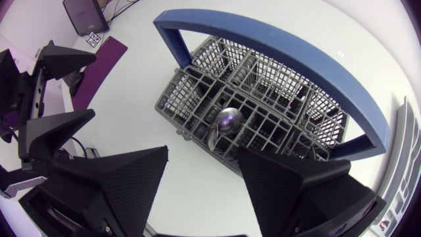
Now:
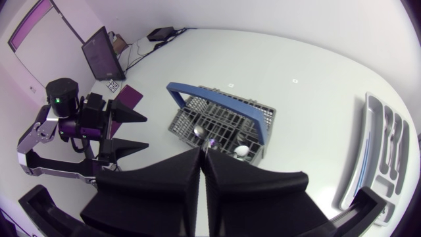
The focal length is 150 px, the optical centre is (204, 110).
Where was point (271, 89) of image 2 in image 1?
hidden
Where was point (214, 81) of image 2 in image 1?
hidden
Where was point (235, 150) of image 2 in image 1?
hidden
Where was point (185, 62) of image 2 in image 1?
[187, 5]
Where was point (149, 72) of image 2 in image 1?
[138, 19]
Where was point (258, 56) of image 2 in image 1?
[290, 11]
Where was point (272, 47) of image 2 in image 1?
[306, 6]
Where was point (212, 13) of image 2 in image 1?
out of view
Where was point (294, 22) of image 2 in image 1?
out of view
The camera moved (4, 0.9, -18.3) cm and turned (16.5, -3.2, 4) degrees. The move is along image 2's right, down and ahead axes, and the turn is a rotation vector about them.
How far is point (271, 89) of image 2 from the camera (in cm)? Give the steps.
In image 1: hidden, so can't triangulate
Depth by eye: about 46.3 cm
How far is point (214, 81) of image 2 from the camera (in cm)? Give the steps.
In image 1: hidden, so can't triangulate
Depth by eye: about 56.9 cm
